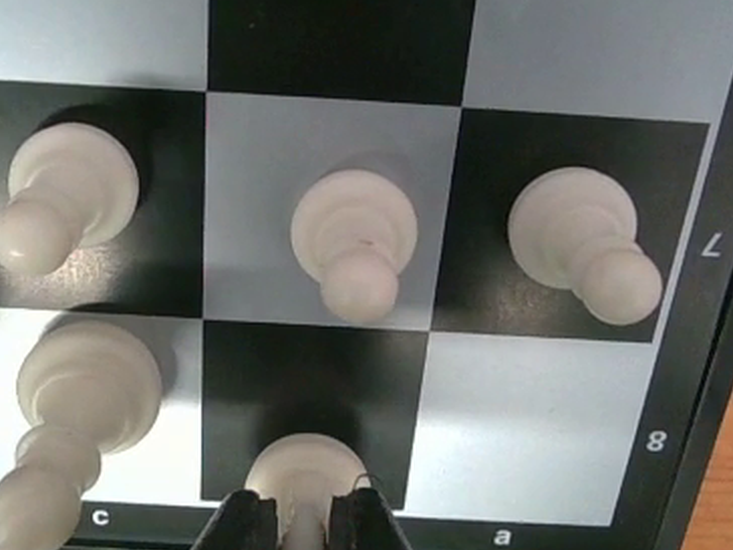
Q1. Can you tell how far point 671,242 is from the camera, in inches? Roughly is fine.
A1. 4

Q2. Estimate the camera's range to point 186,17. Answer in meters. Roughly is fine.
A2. 0.09

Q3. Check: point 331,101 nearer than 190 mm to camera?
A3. Yes.

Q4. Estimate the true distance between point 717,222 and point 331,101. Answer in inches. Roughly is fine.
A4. 2

